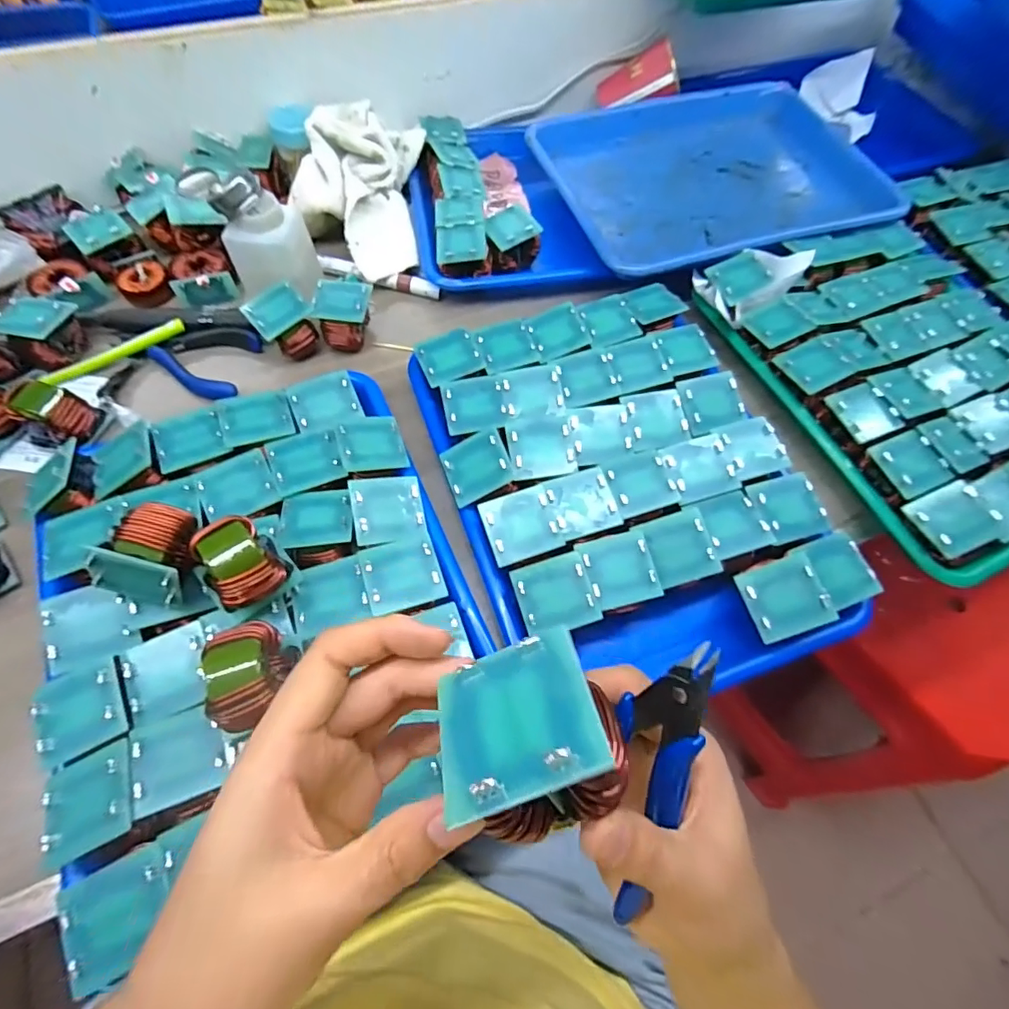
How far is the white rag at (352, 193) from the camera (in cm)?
48.8
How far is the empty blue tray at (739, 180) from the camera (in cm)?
53.7
